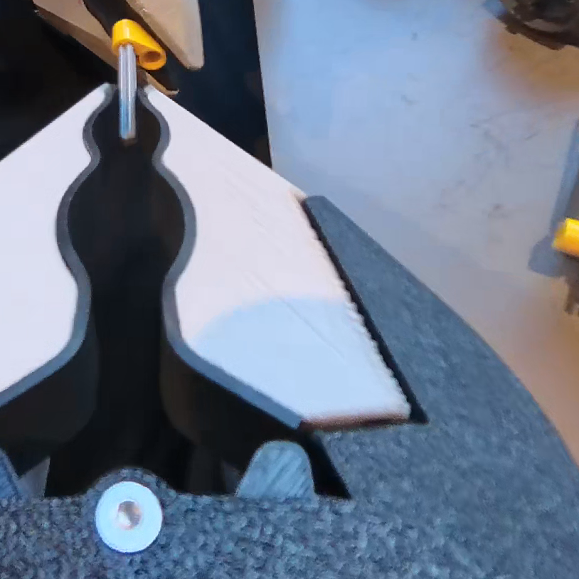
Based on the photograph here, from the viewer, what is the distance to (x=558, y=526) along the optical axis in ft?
0.232

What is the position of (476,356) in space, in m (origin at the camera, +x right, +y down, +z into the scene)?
(0.021, 0.007, 0.084)

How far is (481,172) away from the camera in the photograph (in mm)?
195

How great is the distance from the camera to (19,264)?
78 millimetres

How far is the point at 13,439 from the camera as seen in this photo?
0.066 meters

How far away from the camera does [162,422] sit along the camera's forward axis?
0.718 ft

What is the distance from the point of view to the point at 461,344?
85mm

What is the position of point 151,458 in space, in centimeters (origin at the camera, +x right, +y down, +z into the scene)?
(-5.2, 5.7, 21.4)

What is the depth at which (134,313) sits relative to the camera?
8.52 inches

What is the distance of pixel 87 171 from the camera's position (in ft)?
0.313
